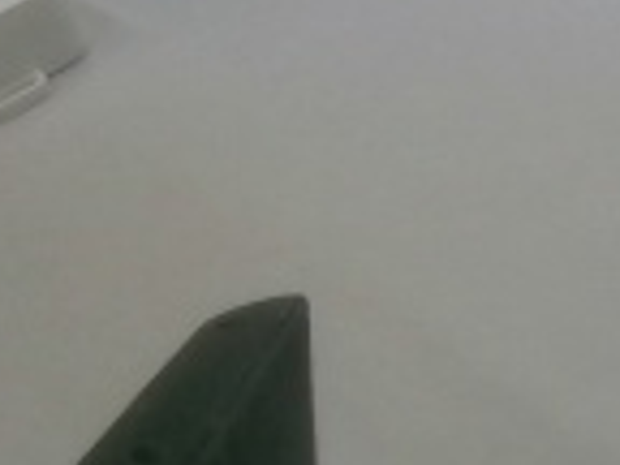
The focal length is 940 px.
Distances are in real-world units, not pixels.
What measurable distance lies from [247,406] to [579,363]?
0.148 meters

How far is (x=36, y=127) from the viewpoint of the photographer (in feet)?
1.074

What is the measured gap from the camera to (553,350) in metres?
0.216

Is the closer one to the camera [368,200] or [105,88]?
[368,200]

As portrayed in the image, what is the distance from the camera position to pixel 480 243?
24.8 cm

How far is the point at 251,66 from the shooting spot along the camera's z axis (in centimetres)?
33.1

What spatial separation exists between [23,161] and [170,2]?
94 millimetres

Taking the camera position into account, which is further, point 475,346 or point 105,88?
point 105,88

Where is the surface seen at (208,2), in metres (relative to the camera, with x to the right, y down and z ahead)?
(-0.035, -0.085, 0.367)

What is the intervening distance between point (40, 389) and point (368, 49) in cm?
15.5

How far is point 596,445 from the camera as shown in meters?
0.195

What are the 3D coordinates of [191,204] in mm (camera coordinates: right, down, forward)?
(-32, -8, 282)

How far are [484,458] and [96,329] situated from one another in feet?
0.356

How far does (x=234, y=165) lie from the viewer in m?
0.292

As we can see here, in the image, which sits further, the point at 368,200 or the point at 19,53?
the point at 19,53

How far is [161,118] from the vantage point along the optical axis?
0.318m

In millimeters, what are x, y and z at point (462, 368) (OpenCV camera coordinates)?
(36, 32, 219)

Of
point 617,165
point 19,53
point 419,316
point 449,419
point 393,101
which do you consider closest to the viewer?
point 449,419

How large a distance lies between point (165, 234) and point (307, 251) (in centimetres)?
4.3

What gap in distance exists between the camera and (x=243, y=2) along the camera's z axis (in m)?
0.362

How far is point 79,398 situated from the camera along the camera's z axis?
0.237 m

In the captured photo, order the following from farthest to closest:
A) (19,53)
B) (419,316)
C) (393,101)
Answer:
(19,53)
(393,101)
(419,316)

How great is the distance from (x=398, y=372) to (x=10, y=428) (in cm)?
9.2
